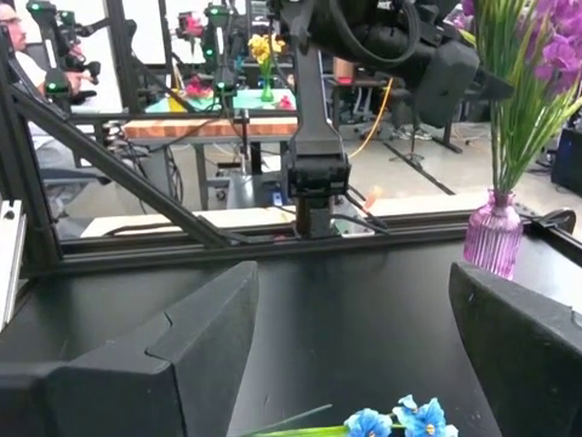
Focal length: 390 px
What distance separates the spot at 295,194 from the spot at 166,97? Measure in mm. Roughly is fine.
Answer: The distance is about 1409mm.
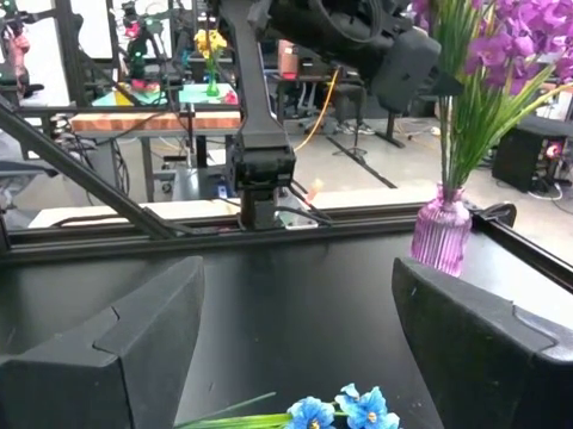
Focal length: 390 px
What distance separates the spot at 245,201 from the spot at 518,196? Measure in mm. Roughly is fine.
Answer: The distance is about 3242mm.
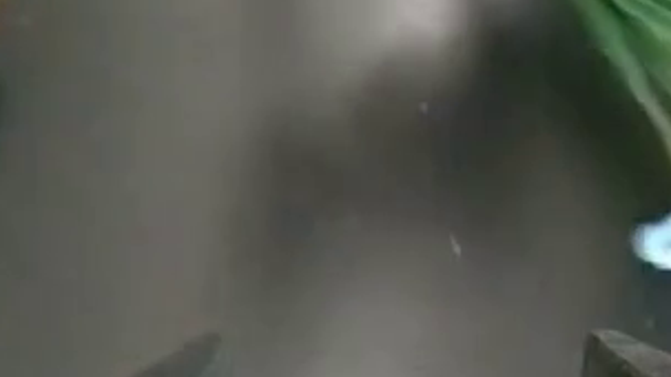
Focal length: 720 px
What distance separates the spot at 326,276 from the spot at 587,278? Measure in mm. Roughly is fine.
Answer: The distance is about 81mm.
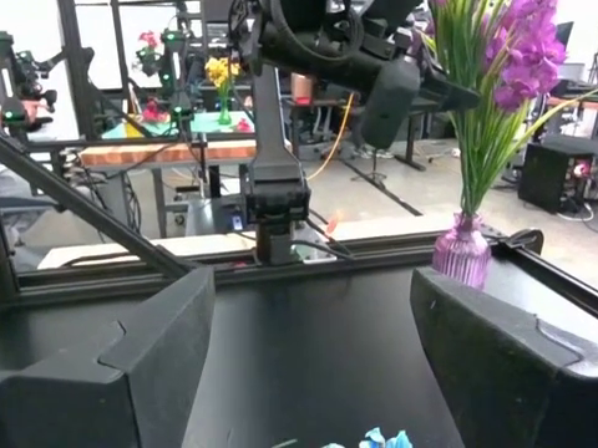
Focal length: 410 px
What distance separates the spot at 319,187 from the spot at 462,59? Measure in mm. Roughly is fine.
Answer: The distance is about 3583mm.
